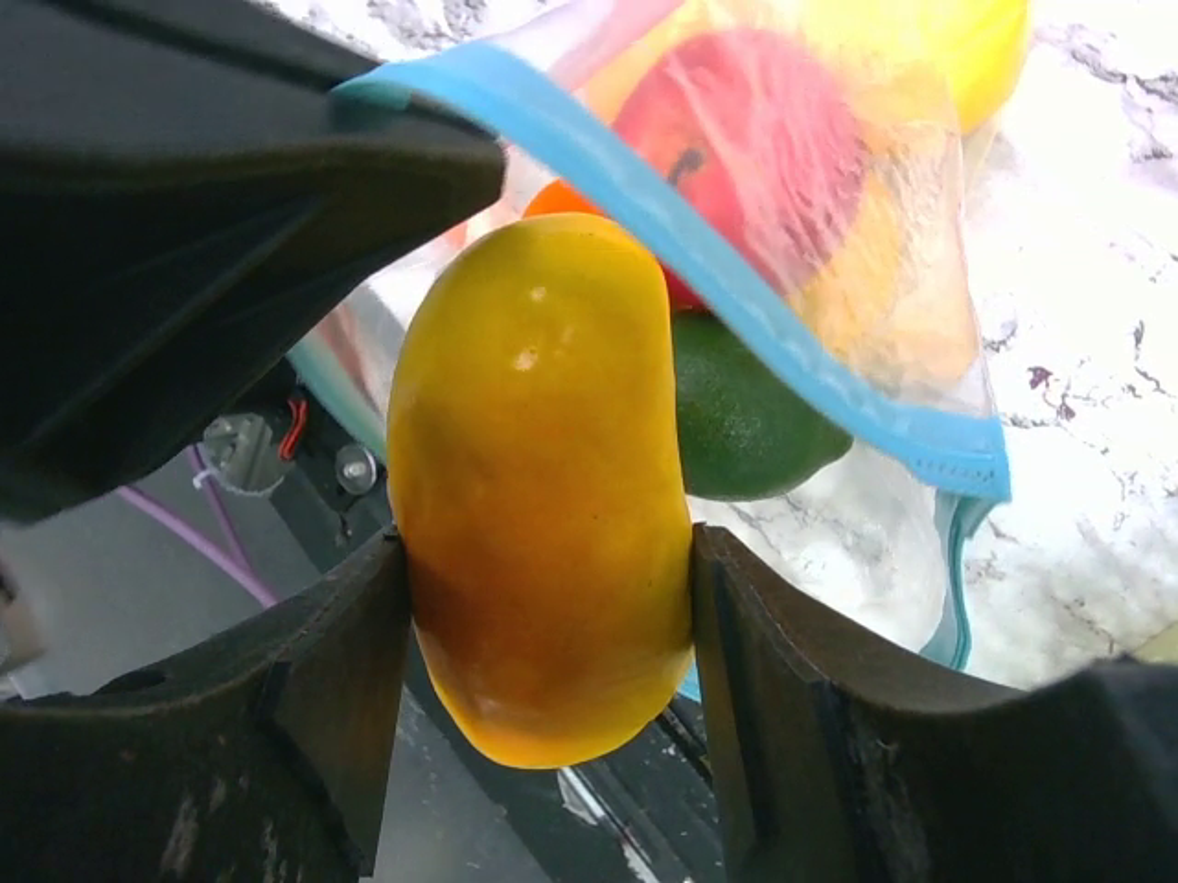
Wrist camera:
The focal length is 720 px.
1. What would you say the width of the yellow-orange fruit at (536, 462) is? No need to be exact.
0.05 metres
2. How much distance lies between the yellow-orange fruit at (536, 462) and the red apple at (755, 138), point to point? No need to be exact.
0.12 metres
3. Between the yellow-orange fruit at (536, 462) and the dark green fruit at (746, 414), which is at greater depth?
the dark green fruit
